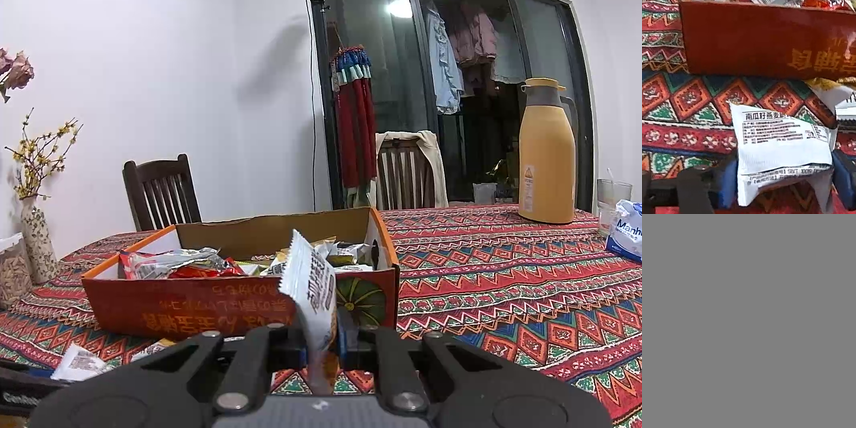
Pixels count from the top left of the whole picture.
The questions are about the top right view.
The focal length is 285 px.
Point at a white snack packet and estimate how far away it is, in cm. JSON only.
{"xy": [781, 140], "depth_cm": 14.1}
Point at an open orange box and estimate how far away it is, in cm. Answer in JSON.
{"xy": [830, 49], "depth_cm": 22.2}
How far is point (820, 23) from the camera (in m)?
0.206
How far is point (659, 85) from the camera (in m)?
0.222
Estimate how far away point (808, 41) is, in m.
0.217
